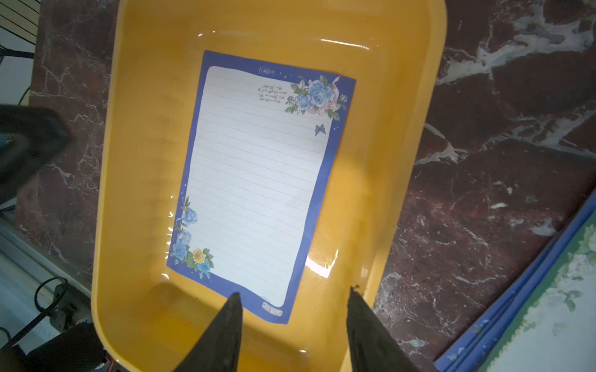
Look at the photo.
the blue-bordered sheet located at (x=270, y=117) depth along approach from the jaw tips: 16 centimetres.
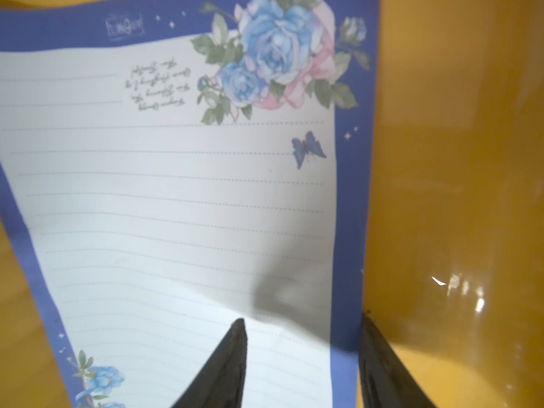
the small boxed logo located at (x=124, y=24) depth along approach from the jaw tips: 3 centimetres.
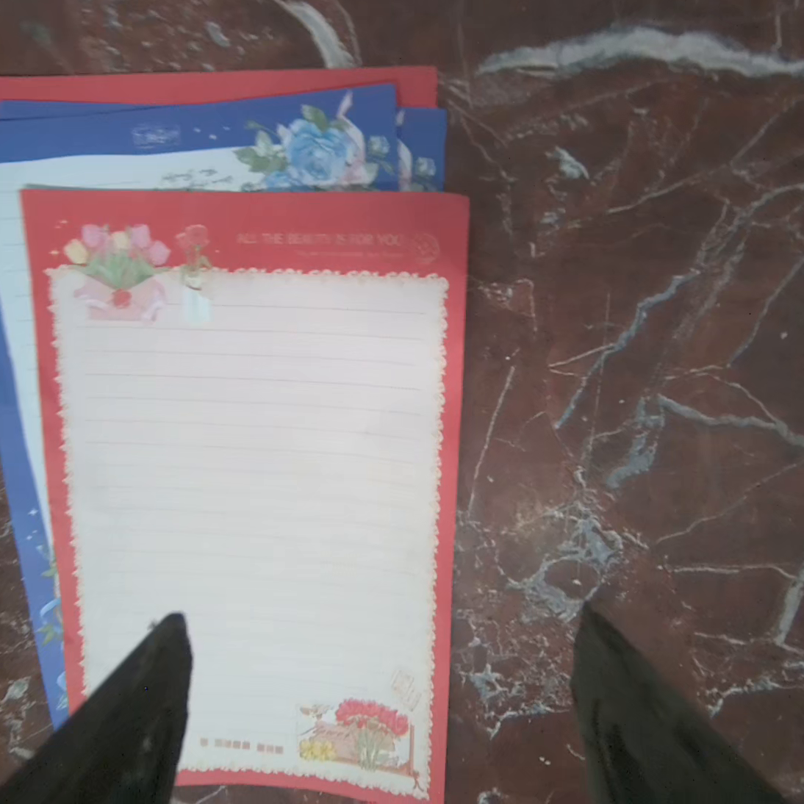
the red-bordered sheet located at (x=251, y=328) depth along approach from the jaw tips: 11 centimetres.
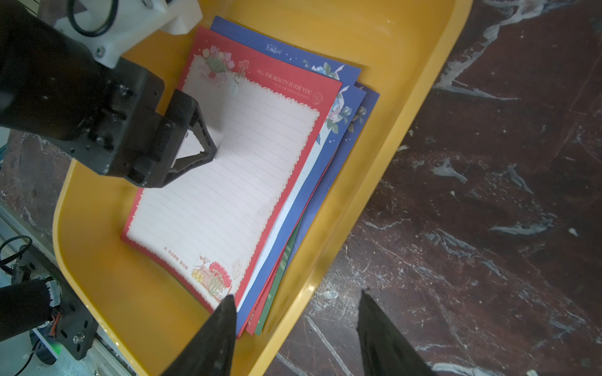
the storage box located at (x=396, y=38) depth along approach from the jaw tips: 15 centimetres.
